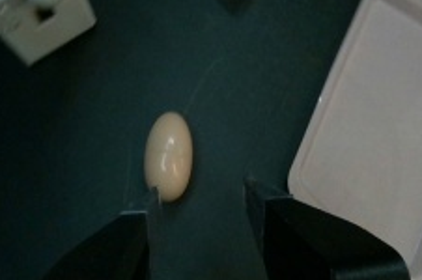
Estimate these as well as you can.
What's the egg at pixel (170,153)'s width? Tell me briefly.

The egg at pixel (170,153) measures 4.2 cm across.

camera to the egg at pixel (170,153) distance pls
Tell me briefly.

From where the picture was taken, the egg at pixel (170,153) is about 24.4 cm away.

